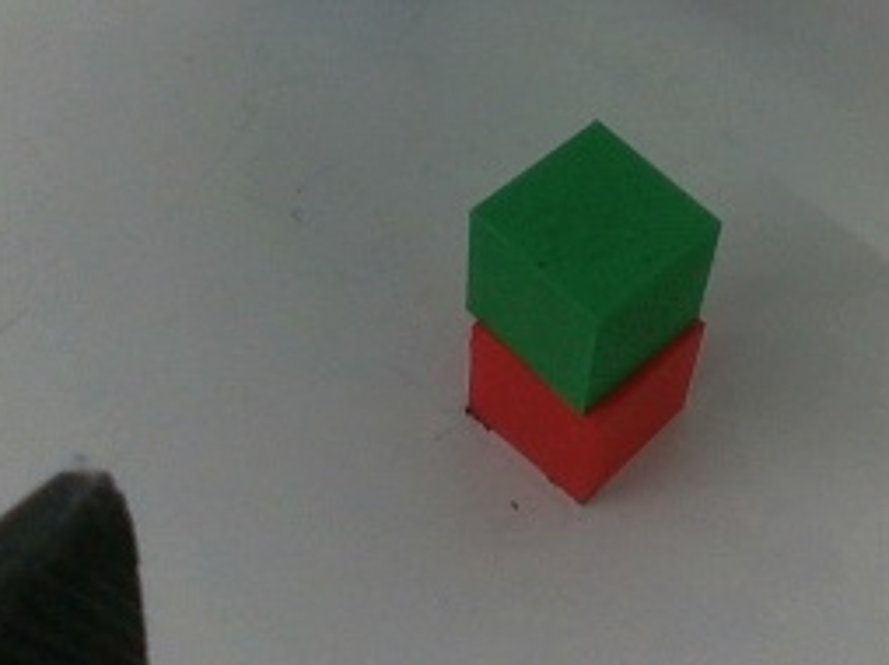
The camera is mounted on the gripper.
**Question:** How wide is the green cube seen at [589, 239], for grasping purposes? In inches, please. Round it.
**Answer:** 3 inches or so.

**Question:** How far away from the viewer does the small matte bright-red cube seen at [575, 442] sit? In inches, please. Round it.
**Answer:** The depth is 19 inches.

